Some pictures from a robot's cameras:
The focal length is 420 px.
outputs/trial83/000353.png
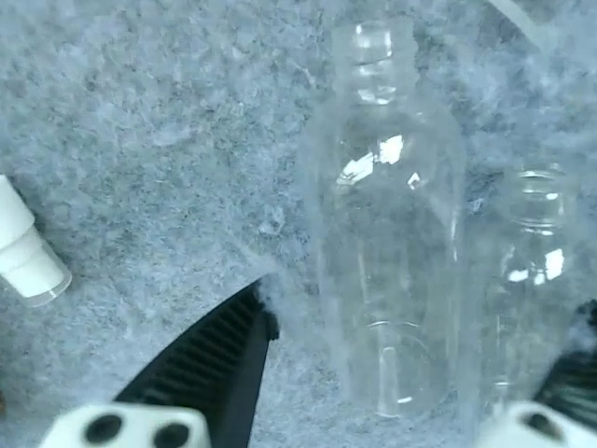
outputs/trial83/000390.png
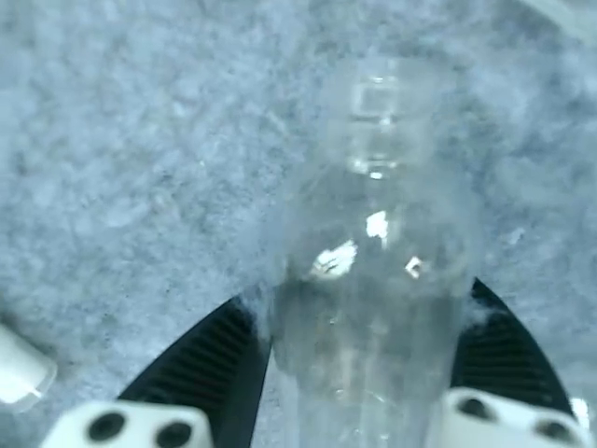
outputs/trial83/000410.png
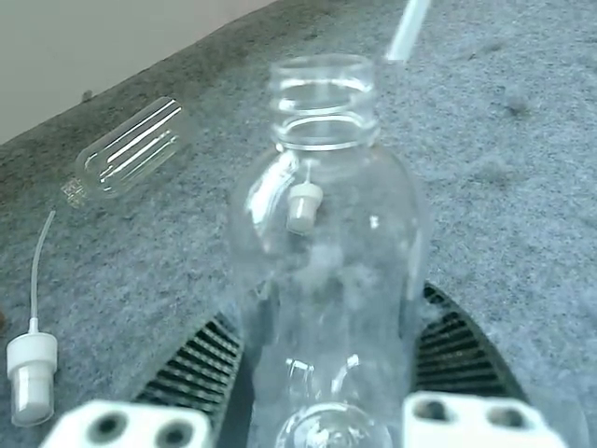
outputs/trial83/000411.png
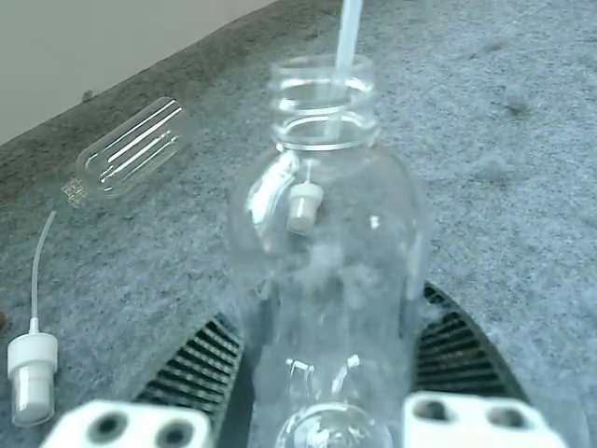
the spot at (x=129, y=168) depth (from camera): 357mm
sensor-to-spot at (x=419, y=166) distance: 296mm
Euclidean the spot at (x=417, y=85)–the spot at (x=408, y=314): 316mm
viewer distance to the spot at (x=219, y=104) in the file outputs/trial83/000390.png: 89mm
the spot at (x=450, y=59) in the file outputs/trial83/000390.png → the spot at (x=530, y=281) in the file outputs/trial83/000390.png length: 68mm
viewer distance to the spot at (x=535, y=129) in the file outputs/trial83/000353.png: 123mm
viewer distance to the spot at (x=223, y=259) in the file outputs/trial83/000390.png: 113mm
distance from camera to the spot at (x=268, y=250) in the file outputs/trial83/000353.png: 149mm
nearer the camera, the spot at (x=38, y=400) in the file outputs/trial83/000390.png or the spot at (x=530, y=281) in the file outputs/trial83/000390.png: the spot at (x=530, y=281) in the file outputs/trial83/000390.png
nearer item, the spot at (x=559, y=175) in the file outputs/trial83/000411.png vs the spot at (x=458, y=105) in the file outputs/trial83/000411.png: the spot at (x=559, y=175) in the file outputs/trial83/000411.png
